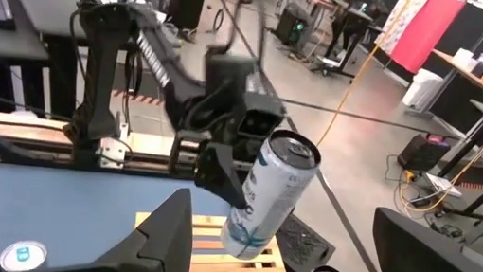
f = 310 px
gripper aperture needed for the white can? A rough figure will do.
Maybe 58 mm.
